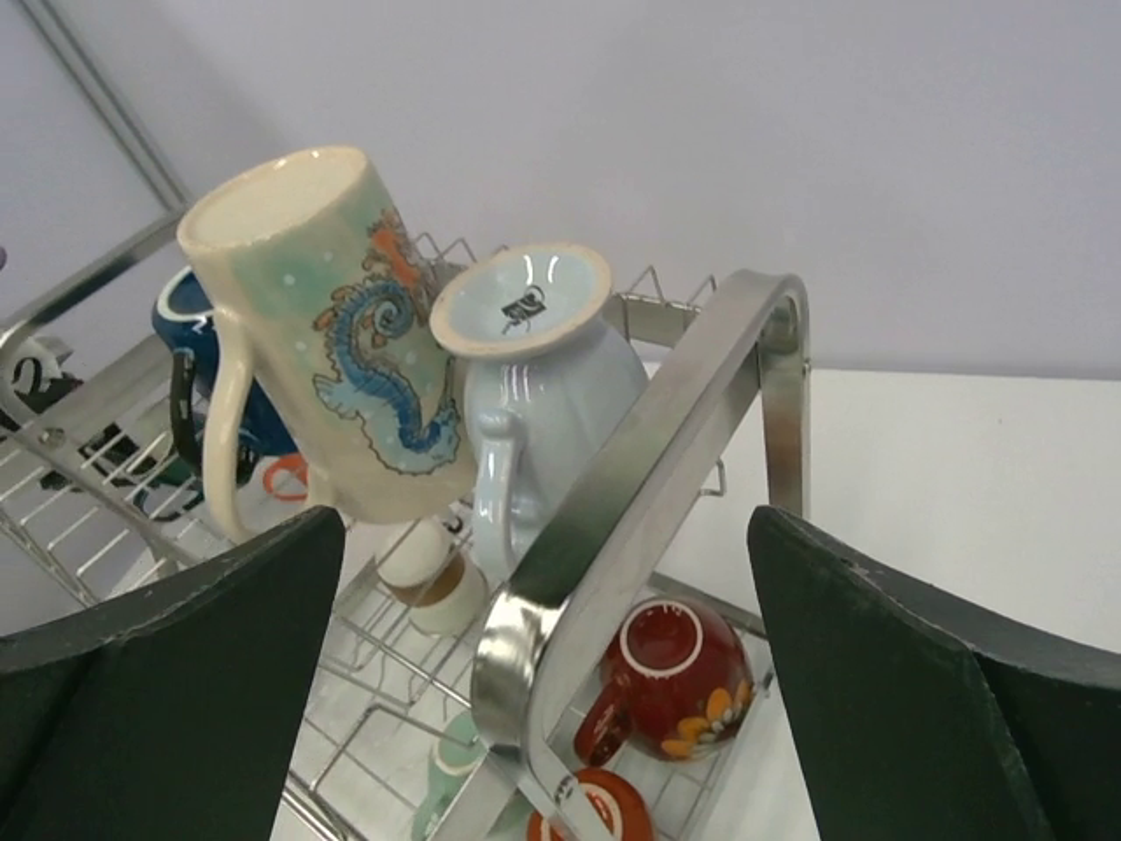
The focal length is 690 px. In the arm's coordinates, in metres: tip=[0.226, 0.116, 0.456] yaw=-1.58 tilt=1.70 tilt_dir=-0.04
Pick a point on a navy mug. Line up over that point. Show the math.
Navy mug: at (181, 310)
Going straight down, the gripper lands at: (575, 600)
Offset right in the image ≈ -0.183 m
Offset up in the image ≈ 0.175 m
Image right, in the arm's axes = (cos(yaw), sin(yaw)) = (cos(-1.58), sin(-1.58)) = (-0.009, -1.000)
Image up, in the arm's axes = (-sin(yaw), cos(yaw)) = (1.000, -0.009)
Move = offset right × image right + offset up × image up = -0.183 × (-0.009, -1.000) + 0.175 × (1.000, -0.009) = (0.177, 0.181) m
New position = tip + move = (0.226, 0.116) + (0.177, 0.181) = (0.403, 0.297) m
Distance to move = √(0.177² + 0.181²) = 0.253 m
Lined up before the move (within 0.02 m)? 0.253 ≥ 0.02, so no
